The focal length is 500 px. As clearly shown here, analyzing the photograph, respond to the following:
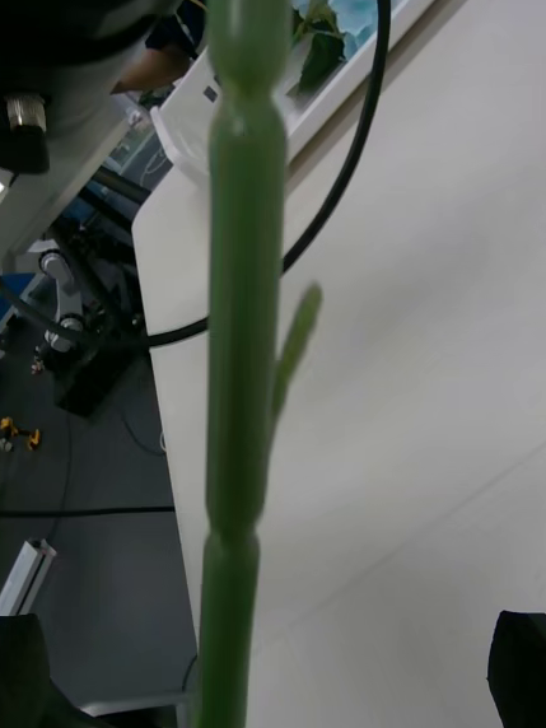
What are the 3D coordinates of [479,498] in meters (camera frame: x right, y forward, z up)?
(0.112, 0.272, -0.073)

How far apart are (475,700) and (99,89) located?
294mm

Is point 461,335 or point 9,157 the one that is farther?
point 461,335

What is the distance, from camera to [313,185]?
0.56 meters

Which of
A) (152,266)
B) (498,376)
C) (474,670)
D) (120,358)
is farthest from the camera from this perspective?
(120,358)

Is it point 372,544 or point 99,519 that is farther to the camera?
point 99,519

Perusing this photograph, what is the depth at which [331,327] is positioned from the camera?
1.391 ft

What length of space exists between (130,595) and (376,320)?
165.9 cm

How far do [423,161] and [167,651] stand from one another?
1.53 meters

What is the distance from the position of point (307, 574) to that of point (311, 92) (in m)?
0.58

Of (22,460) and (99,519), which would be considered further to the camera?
(22,460)

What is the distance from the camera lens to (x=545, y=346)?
28.9 cm

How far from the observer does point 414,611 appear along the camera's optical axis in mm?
266

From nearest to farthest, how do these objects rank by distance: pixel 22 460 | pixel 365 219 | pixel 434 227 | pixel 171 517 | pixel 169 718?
pixel 434 227
pixel 365 219
pixel 169 718
pixel 171 517
pixel 22 460

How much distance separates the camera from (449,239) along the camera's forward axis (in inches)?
14.91

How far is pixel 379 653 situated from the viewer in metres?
0.27

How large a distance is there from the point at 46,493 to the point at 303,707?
2.57m

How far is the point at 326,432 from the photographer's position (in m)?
0.37

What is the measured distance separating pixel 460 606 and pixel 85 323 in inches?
104.70

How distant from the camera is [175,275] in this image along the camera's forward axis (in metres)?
0.71

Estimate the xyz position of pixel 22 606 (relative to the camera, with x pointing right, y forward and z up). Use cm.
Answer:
(-108.6, 207.8, -105.1)

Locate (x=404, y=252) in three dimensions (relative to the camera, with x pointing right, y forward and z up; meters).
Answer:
(0.105, 0.407, 0.089)

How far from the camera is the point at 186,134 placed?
735 millimetres
